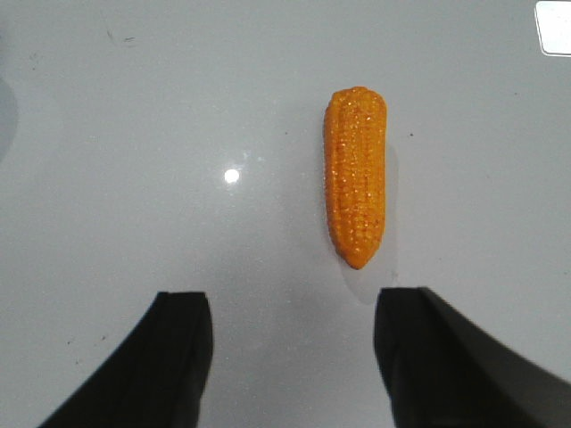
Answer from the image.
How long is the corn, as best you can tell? around 13 centimetres
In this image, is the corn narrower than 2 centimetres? no
